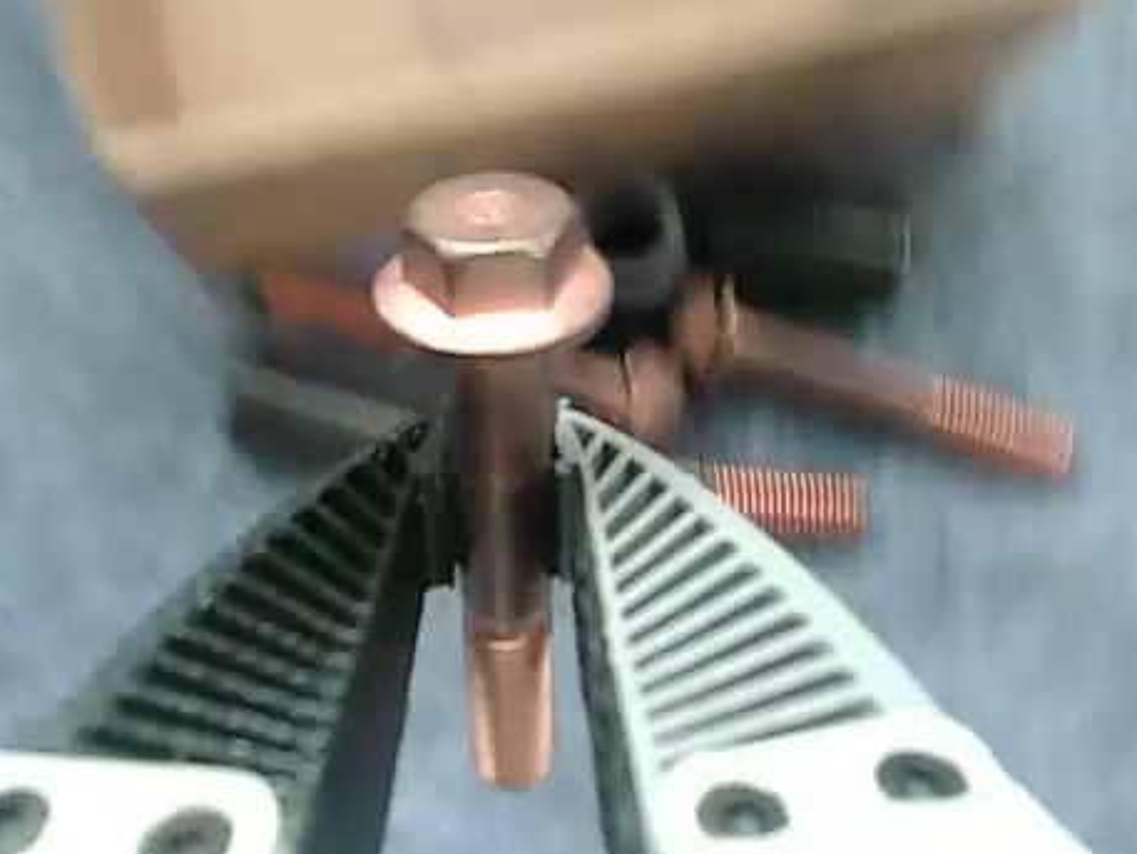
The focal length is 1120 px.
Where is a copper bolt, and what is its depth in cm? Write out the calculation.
Position in the image: (725, 337)
Edges: (675, 322), (1070, 435)
Span in the image = sqrt((1070 - 675)**2 + (435 - 322)**2) = 411 px
True span ~ 7.5 cm
Distance = focal length * true span / span in the image = 1120 * 7.5 / 411 = 20.4 cm
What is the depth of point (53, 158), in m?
0.206
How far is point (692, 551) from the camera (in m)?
0.101
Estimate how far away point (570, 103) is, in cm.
16.6
